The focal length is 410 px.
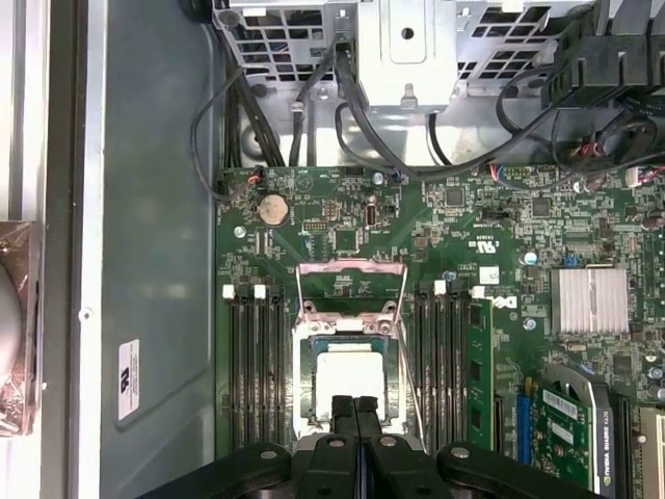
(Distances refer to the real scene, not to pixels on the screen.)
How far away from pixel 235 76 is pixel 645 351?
1.076 ft

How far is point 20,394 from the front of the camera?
0.972 feet

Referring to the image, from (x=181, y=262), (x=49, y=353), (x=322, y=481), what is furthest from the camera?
(x=181, y=262)

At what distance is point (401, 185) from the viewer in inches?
11.03

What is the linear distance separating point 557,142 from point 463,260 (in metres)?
0.105

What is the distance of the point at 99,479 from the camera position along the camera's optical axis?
13.1cm

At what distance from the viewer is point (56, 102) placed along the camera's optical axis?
134mm

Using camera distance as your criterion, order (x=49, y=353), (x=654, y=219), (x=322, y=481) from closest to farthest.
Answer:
(x=322, y=481)
(x=49, y=353)
(x=654, y=219)

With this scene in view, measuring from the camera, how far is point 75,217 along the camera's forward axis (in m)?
0.132

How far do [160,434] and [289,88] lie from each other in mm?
236

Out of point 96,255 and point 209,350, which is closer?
point 96,255

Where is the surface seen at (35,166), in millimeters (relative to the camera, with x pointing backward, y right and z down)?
(-307, -222, -66)

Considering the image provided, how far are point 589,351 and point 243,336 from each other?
232mm

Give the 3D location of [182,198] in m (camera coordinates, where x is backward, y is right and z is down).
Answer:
(-0.228, -0.082, -0.031)

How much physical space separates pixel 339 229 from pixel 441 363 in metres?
0.112

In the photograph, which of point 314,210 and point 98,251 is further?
point 314,210

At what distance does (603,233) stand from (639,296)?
0.049 metres

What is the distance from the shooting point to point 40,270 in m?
0.303

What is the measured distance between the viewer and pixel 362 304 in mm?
278

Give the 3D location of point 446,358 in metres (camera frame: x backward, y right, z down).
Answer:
(-0.272, 0.077, 0.069)

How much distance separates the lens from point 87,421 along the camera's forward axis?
13.0 cm

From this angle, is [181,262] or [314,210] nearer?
[181,262]

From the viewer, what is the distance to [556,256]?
0.903ft
